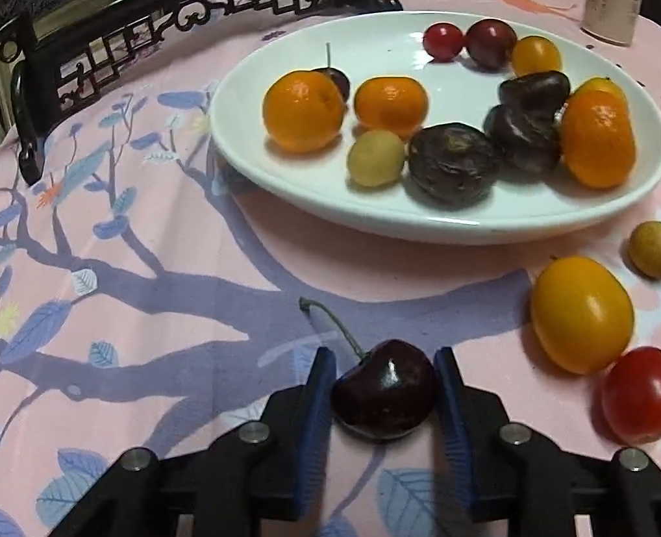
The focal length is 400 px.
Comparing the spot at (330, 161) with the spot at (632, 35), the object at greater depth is the spot at (632, 35).
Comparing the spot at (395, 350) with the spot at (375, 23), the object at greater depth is the spot at (375, 23).
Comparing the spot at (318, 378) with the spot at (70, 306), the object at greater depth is the spot at (70, 306).
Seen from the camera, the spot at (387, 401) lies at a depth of 0.11 m.
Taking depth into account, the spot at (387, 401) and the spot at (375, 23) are 0.29 m apart.
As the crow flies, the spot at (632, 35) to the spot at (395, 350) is 0.45 m.
